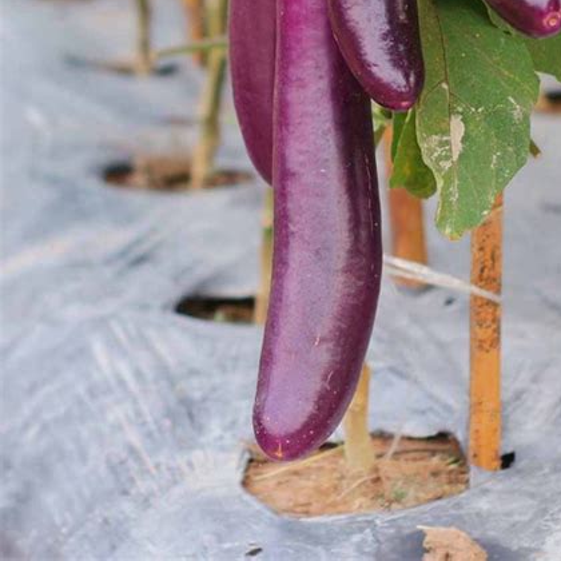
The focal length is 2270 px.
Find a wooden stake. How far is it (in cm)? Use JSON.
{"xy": [485, 342], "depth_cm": 108.9}
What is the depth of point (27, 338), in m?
1.422
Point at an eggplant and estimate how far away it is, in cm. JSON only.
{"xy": [314, 152], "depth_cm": 90.3}
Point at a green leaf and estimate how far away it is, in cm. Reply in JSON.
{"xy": [470, 107], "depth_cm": 94.9}
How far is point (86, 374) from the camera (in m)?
1.338
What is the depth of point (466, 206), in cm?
92.4
